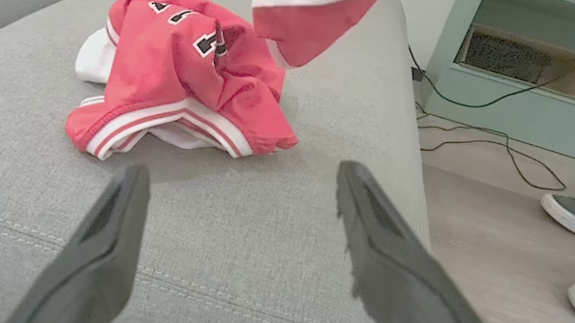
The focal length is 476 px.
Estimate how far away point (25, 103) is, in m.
0.420
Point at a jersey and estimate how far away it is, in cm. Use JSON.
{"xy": [182, 76], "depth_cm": 35.0}
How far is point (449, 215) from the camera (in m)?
1.033
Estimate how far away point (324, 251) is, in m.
0.358
